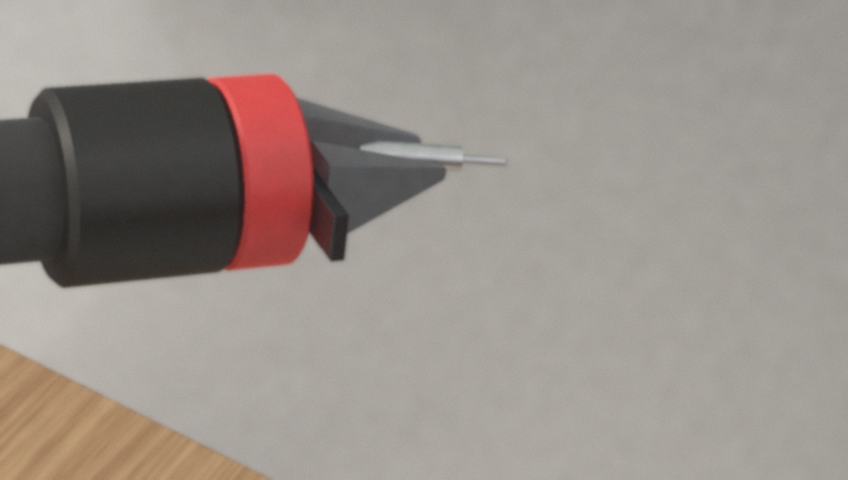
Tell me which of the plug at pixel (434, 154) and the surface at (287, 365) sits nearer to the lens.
the plug at pixel (434, 154)
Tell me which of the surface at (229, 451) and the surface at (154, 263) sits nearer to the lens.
the surface at (154, 263)
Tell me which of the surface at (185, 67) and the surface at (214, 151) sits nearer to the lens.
the surface at (214, 151)
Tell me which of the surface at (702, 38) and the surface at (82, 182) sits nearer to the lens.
the surface at (82, 182)
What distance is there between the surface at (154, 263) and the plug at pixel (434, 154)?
12 centimetres
